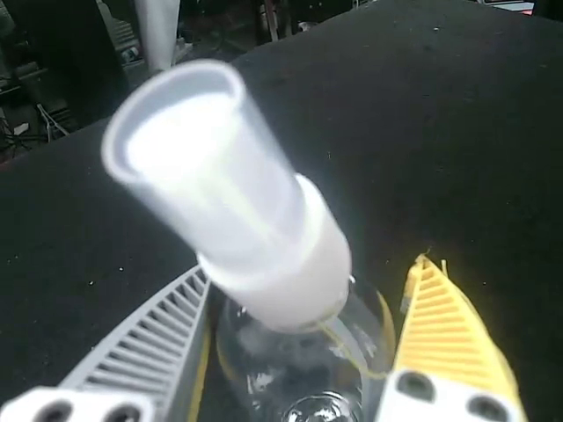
Q1. How far is point 396,268 from where the picture was taken? In cm, please. Tell me briefly.
A1. Around 21.4 centimeters.

Q2. Which is closer to the camera if you compare point 299,139 and point 329,44? Answer in a sentence.
A2. It looks like point 299,139 is nearer.

Q3. how far away is point 74,156 from the camera in this shot
In cm, please. Answer in a sentence.
A3. The camera is 35.6 centimeters from point 74,156.

Q4. Range to point 469,112? In cm, please. Tell me briefly.
A4. Close to 30.9 centimeters.

Q5. Quick one: depth of point 127,228? In cm, please. Tell me briefly.
A5. 27.2 centimeters.

Q6. What's the depth to point 122,214? In cm, please. Answer in a sentence.
A6. The camera is 28.4 centimeters from point 122,214.

Q7. Give an estimate of the distance between point 122,214 and point 299,139. In cm, please. Tell me briefly.
A7. Looks like 14.4 centimeters.

